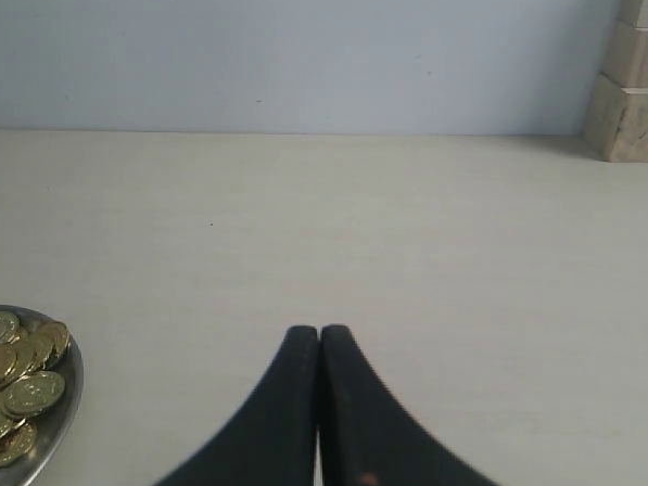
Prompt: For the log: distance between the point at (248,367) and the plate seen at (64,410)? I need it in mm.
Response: 111

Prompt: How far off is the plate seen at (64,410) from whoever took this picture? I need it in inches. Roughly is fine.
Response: 13

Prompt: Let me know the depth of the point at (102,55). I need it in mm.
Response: 648

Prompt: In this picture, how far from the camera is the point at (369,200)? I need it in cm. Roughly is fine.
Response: 55

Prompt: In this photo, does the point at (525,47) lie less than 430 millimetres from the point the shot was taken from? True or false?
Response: false

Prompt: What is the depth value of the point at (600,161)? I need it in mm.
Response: 614

